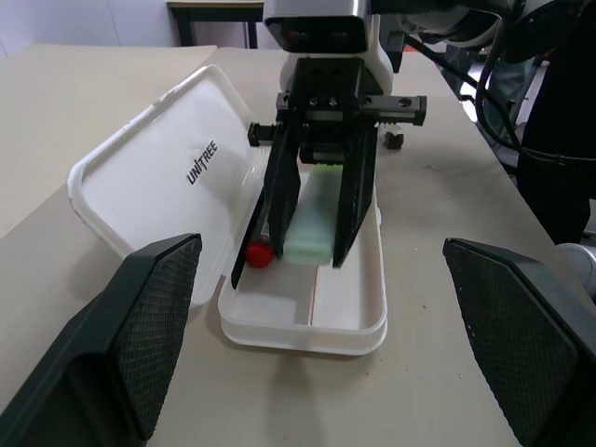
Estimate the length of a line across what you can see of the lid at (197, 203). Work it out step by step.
Real size ≈ 9.0 cm
Endpoints: (132, 121), (237, 253)
Size in the image = √((237 − 132)² + (253 − 121)²) = 169 px
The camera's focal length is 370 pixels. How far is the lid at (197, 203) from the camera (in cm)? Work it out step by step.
Distance from the camera = focal length × real size ÷ size in the image = 370 × 9.0 ÷ 169 = 19.7 cm
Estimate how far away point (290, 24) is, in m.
0.146
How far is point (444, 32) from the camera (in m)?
0.257
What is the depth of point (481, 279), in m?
0.083
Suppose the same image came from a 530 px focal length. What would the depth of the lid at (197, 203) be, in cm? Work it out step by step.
Distance from the camera = focal length × real size ÷ size in the image = 530 × 9.0 ÷ 169 = 28.2 cm
